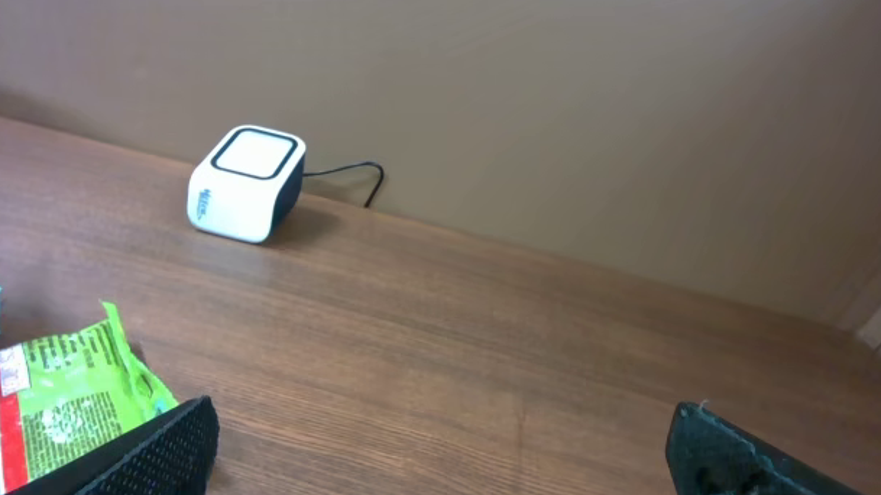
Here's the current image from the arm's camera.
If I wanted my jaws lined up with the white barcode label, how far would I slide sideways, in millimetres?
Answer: left by 256
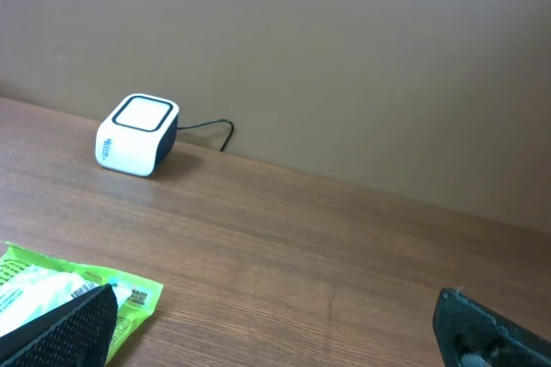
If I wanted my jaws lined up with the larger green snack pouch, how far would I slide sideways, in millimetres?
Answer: left by 186
